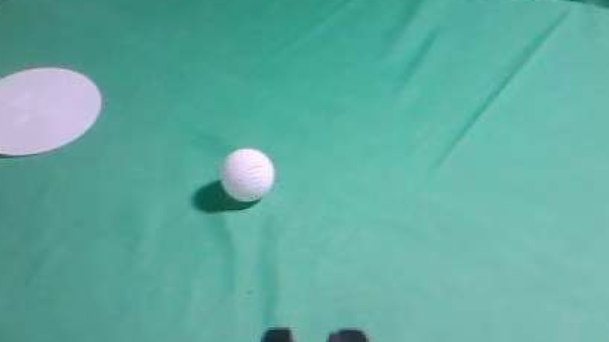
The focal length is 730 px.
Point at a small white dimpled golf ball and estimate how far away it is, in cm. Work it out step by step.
Pixel: (248, 173)
Endpoints: (248, 148), (248, 202)
Size in the image = 202 − 148 = 54 px
Physical size ≈ 4.0 cm
Depth = focal length × physical size ÷ size in the image = 730 × 4.0 ÷ 54 = 54.1 cm
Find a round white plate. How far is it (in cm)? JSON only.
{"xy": [31, 111], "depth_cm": 67.3}
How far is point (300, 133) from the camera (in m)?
0.610
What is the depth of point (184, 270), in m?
0.507
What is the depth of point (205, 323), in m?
0.469
